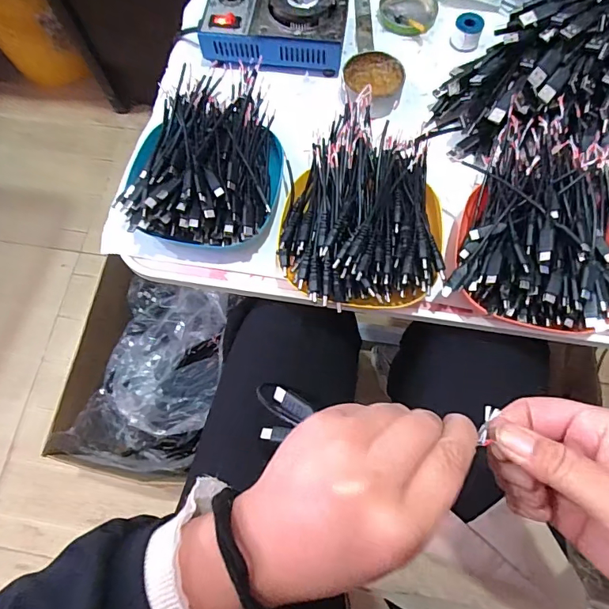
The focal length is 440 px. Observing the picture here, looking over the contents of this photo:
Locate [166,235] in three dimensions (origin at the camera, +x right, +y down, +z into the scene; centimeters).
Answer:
(-12.1, -6.1, 38.9)

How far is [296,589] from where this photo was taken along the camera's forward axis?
20.0 cm

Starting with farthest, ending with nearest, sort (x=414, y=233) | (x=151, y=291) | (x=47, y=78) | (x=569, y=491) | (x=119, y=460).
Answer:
(x=47, y=78)
(x=151, y=291)
(x=119, y=460)
(x=414, y=233)
(x=569, y=491)

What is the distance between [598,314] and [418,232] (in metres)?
0.147

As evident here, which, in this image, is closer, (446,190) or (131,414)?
(446,190)

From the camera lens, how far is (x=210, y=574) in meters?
0.223

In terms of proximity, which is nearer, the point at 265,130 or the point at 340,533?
the point at 340,533

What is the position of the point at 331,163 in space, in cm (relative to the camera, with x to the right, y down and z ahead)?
(2.3, -12.0, 37.7)

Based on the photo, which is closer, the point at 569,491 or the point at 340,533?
the point at 340,533

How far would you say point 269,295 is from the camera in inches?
16.09

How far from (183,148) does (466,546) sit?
412mm

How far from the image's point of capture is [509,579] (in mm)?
359

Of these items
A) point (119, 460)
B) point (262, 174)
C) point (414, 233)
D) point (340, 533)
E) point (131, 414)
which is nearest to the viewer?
point (340, 533)

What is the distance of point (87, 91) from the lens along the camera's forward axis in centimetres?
123.1

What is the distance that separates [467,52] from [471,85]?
0.325ft

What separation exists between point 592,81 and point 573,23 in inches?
2.12

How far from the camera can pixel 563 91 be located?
0.390 m

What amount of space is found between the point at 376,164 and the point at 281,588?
1.041 feet

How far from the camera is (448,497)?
0.190 metres

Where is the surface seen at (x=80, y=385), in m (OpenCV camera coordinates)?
(-0.360, 0.130, 0.712)

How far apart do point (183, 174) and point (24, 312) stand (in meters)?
0.813

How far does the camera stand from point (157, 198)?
1.200 feet

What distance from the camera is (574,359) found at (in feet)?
1.907
